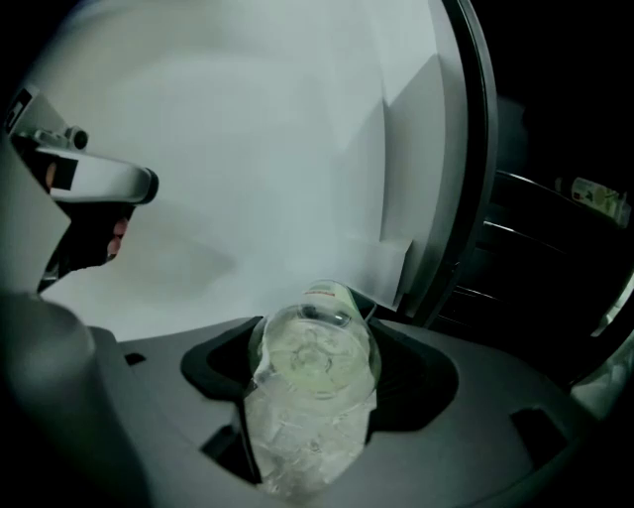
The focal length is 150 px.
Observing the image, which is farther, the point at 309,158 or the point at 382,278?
the point at 382,278

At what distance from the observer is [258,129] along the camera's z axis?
25.7 cm

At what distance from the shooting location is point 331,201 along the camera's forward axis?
50.2 cm

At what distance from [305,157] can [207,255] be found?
34.3 cm

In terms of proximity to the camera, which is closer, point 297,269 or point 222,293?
point 222,293

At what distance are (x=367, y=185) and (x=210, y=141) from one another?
0.45 m

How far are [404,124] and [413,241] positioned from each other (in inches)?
16.09

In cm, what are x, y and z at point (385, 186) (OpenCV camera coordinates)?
(24.9, -22.6, 48.1)

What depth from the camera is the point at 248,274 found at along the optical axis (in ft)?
1.14

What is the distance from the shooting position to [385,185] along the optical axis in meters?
0.48

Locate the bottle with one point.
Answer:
(312, 397)

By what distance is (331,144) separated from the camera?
0.42m

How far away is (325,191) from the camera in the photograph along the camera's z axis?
1.533 ft

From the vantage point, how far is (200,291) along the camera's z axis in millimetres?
268

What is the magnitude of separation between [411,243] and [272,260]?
0.50 meters

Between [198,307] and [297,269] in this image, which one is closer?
[198,307]

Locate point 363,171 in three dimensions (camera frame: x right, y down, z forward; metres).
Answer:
(0.154, -0.256, 0.445)

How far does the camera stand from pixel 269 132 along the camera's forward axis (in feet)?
0.91
